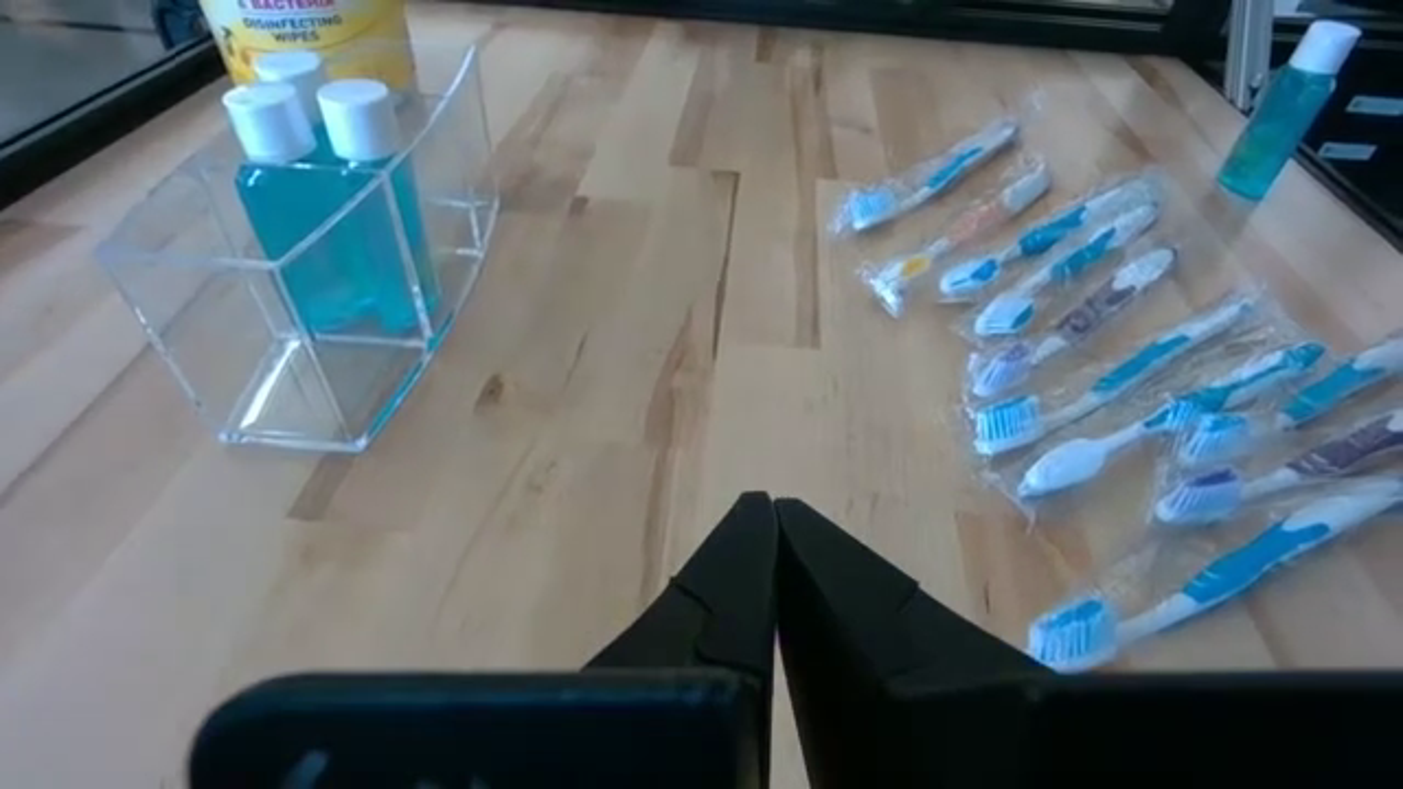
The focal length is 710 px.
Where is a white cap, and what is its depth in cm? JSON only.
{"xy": [270, 121], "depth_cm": 23.8}
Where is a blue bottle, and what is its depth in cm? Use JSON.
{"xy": [1294, 99], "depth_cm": 39.5}
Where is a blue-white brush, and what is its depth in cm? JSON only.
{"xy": [1079, 634], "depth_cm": 19.6}
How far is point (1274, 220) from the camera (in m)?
0.405
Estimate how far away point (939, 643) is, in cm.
6.3
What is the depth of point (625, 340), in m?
0.299
